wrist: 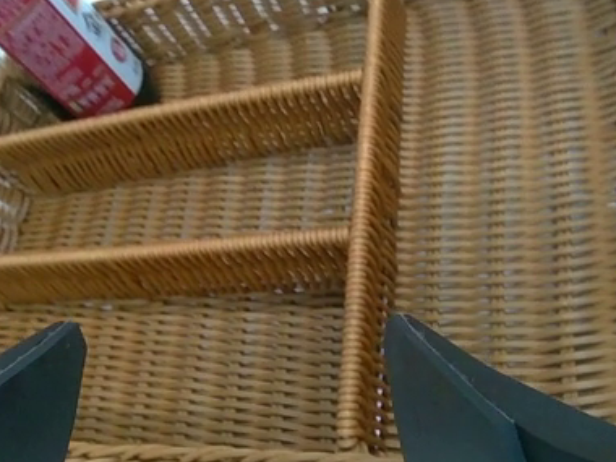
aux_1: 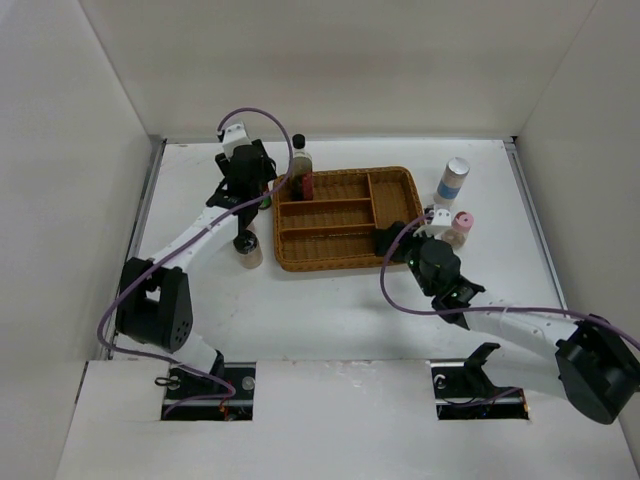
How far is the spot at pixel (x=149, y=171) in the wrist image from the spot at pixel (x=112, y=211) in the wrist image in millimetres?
I'd say 36 millimetres.
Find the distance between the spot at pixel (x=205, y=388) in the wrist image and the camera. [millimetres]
The depth is 309 millimetres.
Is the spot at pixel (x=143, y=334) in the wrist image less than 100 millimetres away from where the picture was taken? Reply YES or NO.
NO
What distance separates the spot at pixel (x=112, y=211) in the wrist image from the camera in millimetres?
Depth: 390 millimetres.
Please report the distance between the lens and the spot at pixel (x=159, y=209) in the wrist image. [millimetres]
Approximately 376 millimetres.
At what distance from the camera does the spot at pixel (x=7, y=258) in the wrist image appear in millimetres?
I'd say 325 millimetres.
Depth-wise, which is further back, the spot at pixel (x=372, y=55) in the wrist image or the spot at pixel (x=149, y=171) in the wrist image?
The spot at pixel (x=149, y=171) in the wrist image is deeper.
